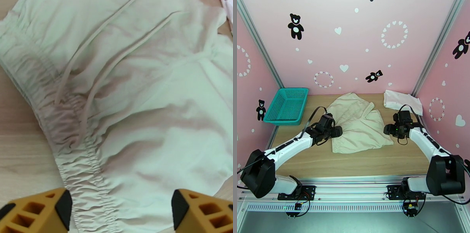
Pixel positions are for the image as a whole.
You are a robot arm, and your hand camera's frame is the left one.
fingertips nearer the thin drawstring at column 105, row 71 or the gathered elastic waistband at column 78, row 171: gathered elastic waistband
